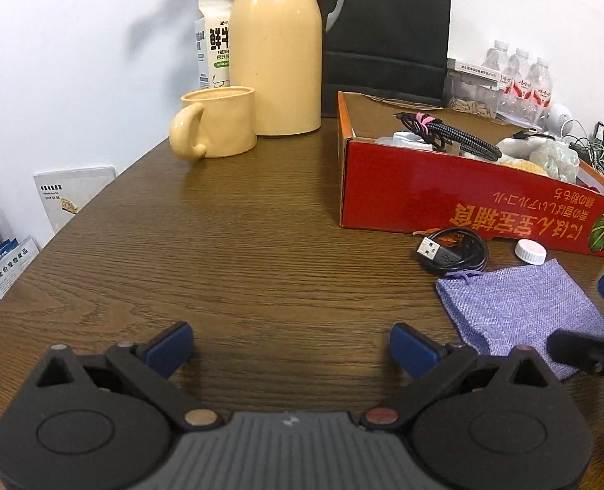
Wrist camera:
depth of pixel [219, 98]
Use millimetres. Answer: 317 mm.
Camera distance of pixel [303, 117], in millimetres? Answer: 420 mm.
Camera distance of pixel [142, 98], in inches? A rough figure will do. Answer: 25 in.
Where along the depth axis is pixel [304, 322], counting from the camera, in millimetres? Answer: 165 mm.
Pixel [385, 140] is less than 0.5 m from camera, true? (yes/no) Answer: Yes.
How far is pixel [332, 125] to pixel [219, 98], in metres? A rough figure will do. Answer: 0.22 m.
